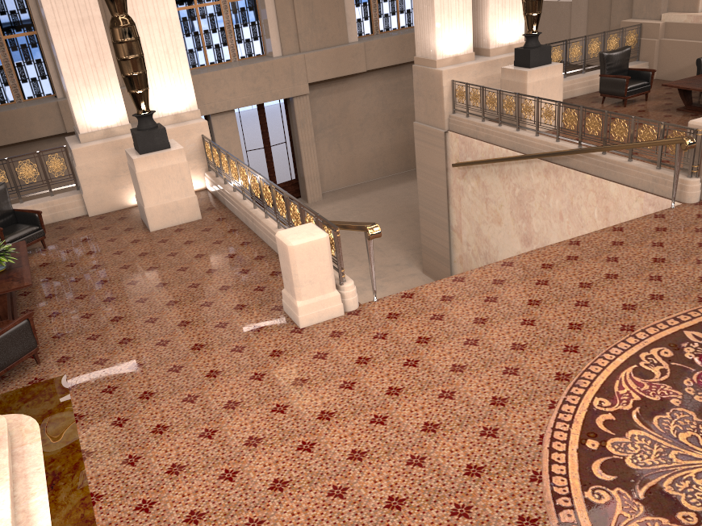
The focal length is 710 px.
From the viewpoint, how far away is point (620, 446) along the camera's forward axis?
450cm

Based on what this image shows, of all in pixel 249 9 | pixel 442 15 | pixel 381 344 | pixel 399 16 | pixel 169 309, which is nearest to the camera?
pixel 381 344

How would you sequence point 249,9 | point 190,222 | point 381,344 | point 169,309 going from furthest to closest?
point 249,9
point 190,222
point 169,309
point 381,344

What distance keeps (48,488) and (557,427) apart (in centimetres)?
350

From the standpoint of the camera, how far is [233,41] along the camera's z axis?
58.8 feet

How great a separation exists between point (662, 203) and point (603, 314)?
9.65 feet

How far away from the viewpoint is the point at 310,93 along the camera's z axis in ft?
61.7

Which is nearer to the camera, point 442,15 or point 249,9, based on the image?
point 442,15

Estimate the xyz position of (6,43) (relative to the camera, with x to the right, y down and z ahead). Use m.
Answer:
(-7.50, -4.75, 15.86)

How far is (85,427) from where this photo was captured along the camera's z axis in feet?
17.5

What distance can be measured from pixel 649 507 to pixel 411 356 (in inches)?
88.5

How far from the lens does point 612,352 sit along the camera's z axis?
5.51m

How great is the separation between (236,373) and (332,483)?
1681 millimetres

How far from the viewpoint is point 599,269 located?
686cm

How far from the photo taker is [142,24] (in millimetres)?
10059

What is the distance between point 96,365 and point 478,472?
3583 millimetres

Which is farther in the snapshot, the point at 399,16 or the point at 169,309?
the point at 399,16

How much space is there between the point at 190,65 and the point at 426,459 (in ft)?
49.4

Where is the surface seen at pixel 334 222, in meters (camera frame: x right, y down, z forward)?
(-0.17, -0.40, 7.27)

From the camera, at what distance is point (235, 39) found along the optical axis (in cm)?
1793

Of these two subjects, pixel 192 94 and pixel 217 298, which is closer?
pixel 217 298

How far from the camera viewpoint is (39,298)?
7722 mm

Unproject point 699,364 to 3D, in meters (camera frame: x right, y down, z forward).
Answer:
(2.56, 0.75, 5.25)
